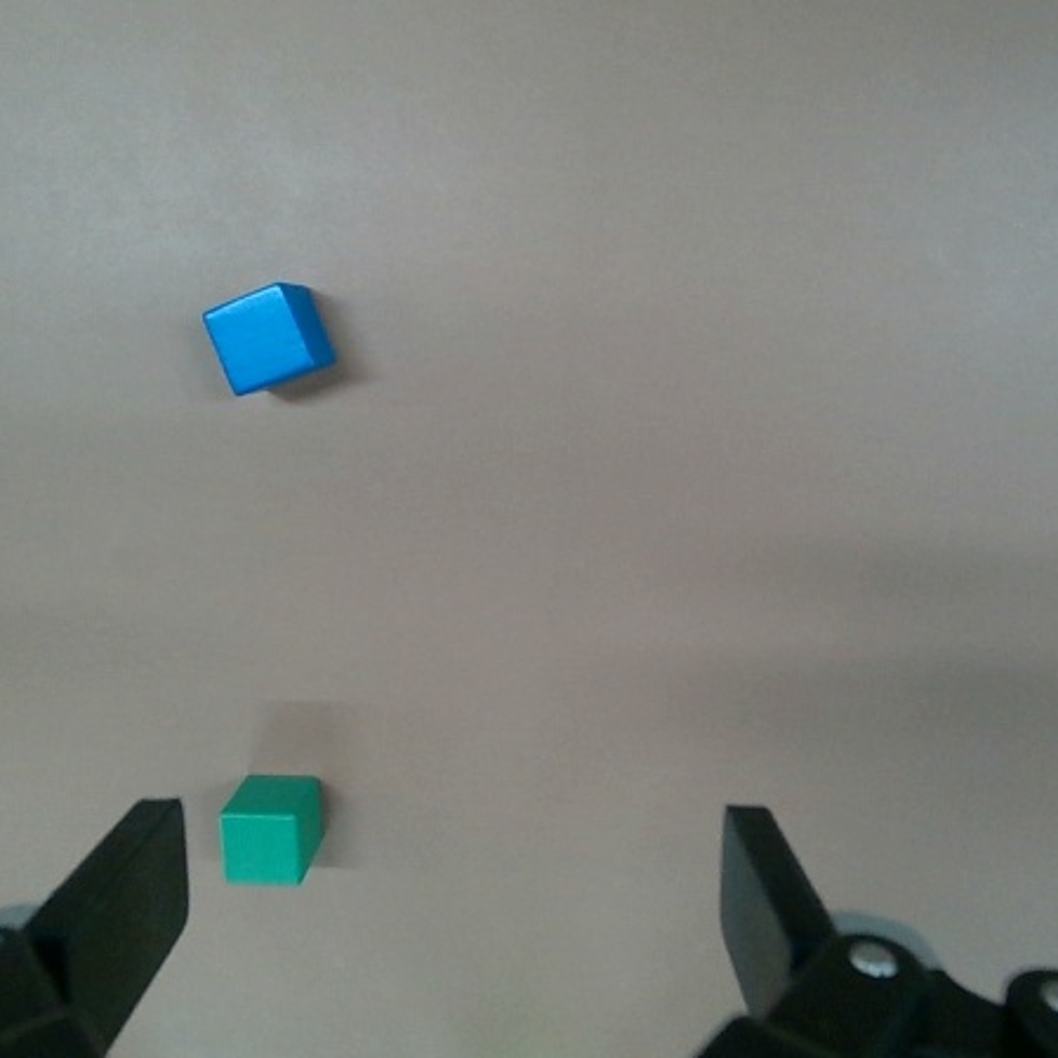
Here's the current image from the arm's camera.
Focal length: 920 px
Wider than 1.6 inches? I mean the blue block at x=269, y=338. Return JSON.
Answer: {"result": true}
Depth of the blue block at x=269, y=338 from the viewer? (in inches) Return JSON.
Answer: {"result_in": 19.8}
